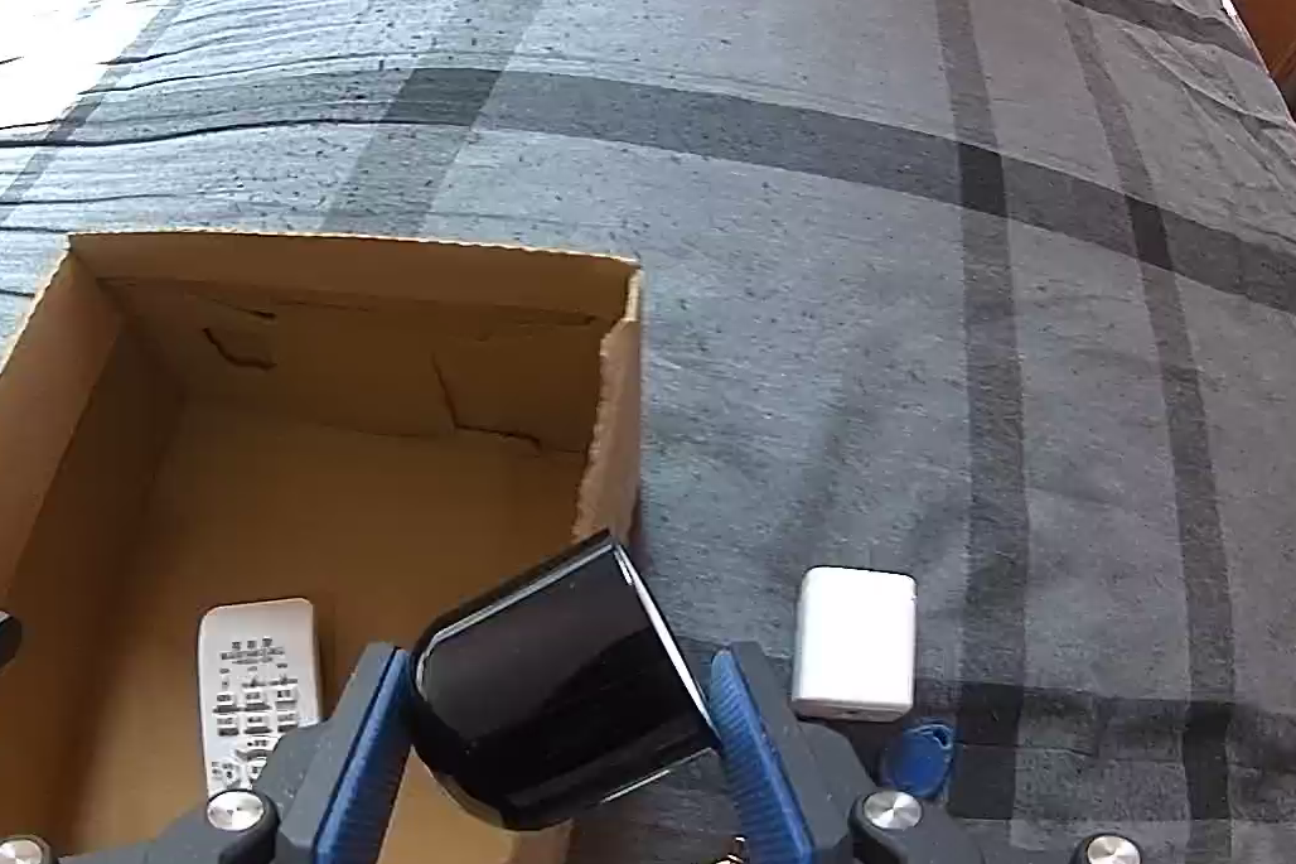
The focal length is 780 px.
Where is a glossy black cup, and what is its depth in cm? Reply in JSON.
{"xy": [555, 693], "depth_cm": 9.9}
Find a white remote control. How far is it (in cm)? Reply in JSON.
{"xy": [254, 653], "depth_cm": 25.5}
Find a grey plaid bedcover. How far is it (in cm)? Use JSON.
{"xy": [1010, 312], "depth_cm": 32.6}
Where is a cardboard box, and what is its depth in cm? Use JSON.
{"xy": [359, 425], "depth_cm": 31.4}
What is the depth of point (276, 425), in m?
0.323
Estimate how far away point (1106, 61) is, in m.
0.415
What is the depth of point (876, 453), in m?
0.301
